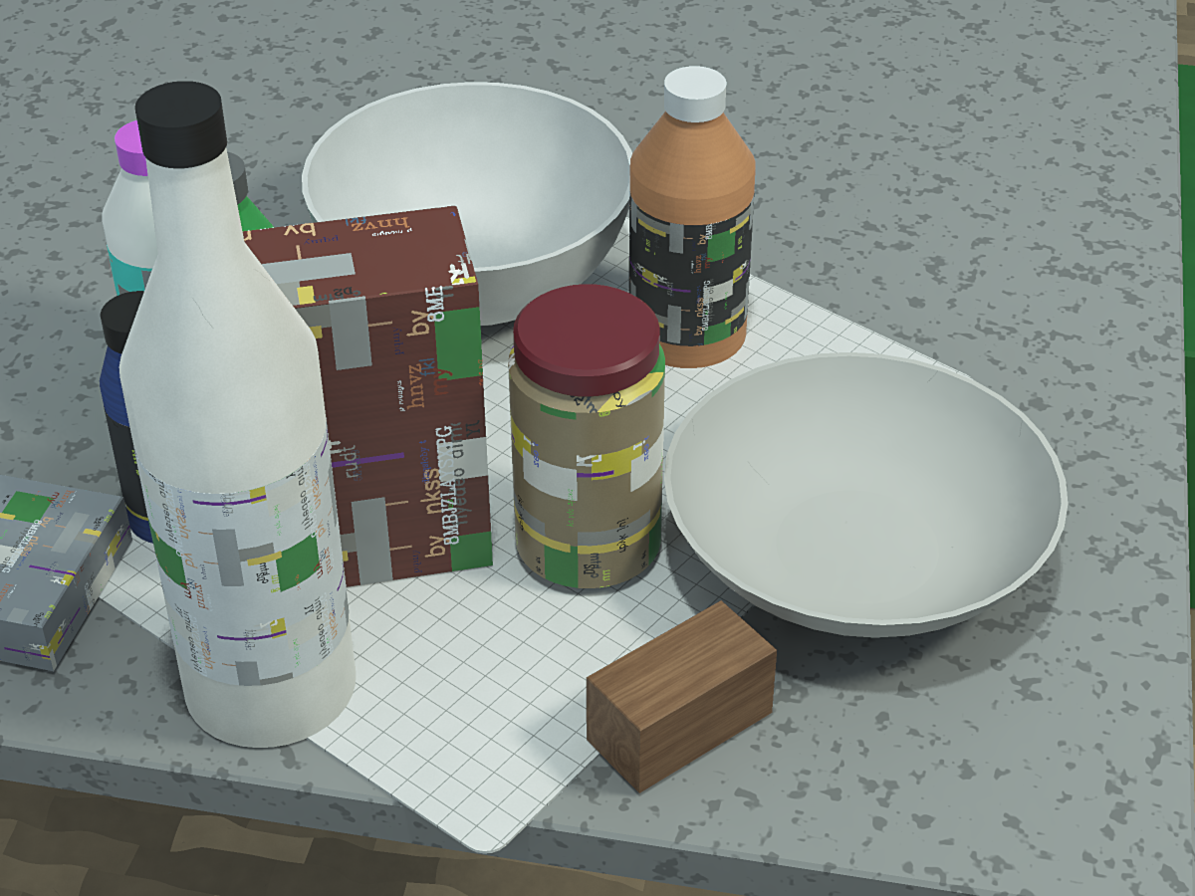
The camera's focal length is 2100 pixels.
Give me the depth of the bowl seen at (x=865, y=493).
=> Approx. 1019 millimeters.
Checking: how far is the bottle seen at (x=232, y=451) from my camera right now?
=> Approx. 793 millimeters.
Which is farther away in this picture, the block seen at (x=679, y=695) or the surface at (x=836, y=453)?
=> The surface at (x=836, y=453).
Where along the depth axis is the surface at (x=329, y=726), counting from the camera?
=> Approx. 916 millimeters.
